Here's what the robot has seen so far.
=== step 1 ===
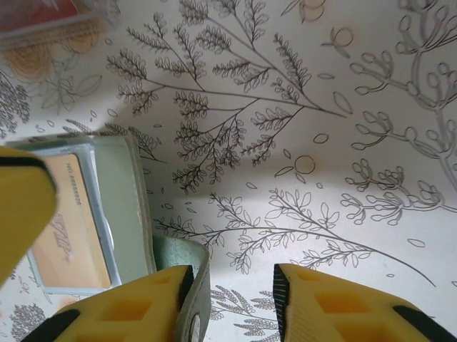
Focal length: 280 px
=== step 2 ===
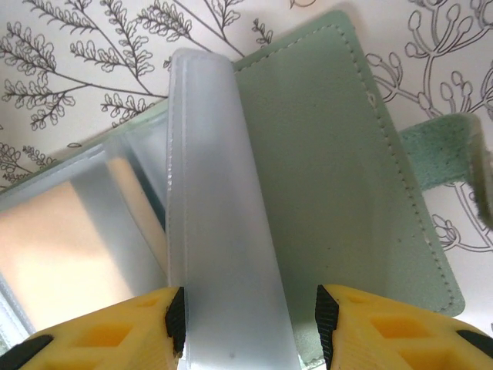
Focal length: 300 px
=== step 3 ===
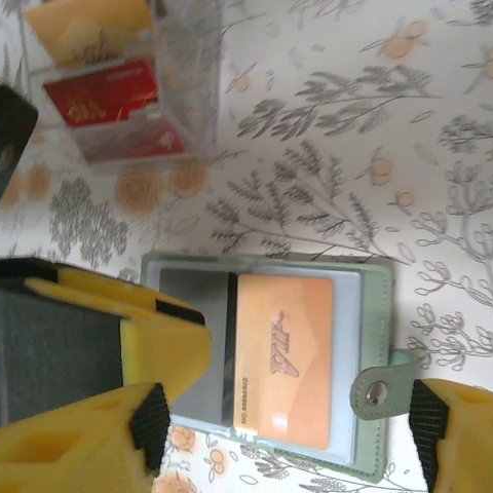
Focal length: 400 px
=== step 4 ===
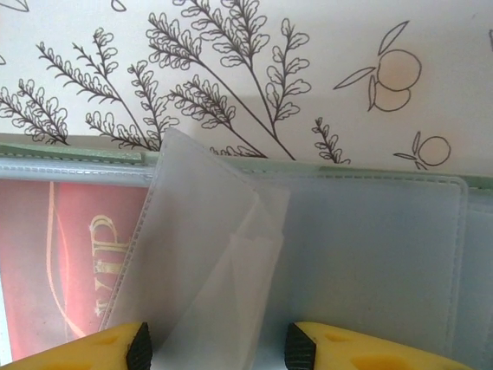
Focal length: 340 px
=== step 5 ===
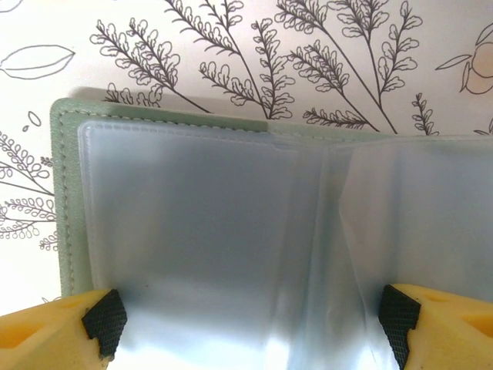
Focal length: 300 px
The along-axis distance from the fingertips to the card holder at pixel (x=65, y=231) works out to 0.7 cm.
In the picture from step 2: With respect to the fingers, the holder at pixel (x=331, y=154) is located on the right.
